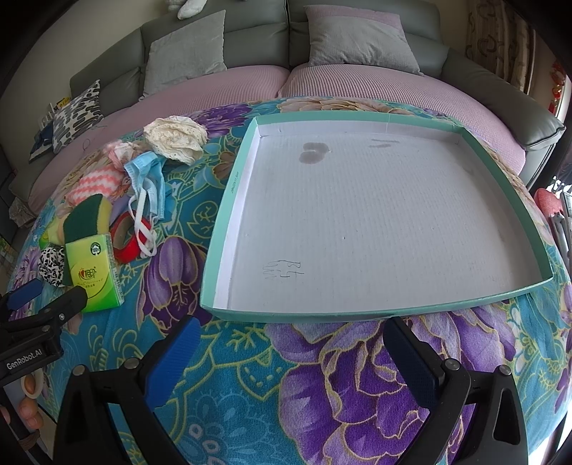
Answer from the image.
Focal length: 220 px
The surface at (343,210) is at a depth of 0.177 metres.
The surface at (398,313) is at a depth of 0.113 metres.
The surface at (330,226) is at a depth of 0.171 metres.
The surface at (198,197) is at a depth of 0.209 metres.
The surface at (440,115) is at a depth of 0.290 metres.
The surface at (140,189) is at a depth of 0.166 metres.
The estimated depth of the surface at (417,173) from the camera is 0.192 metres.
